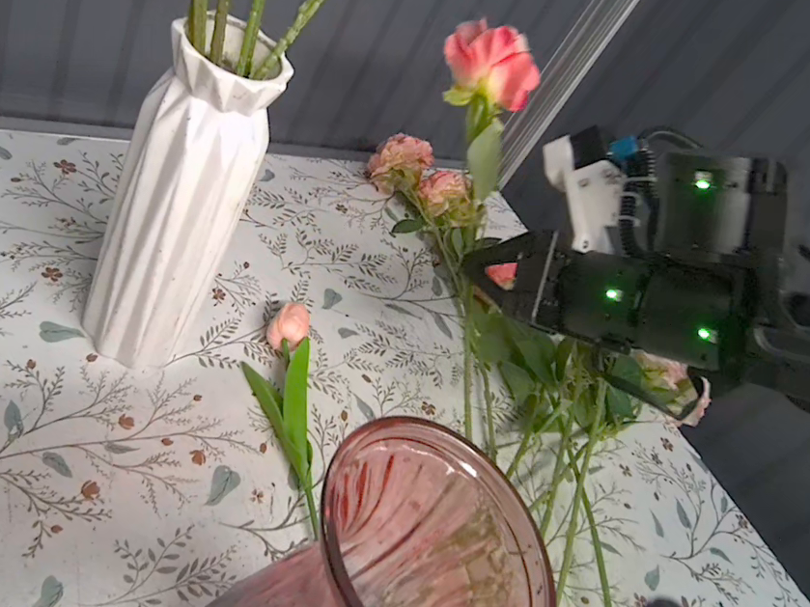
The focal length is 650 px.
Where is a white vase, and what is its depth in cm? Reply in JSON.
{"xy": [198, 140], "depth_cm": 36.8}
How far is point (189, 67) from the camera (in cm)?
34.9
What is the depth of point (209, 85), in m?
0.352
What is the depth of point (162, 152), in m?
0.380
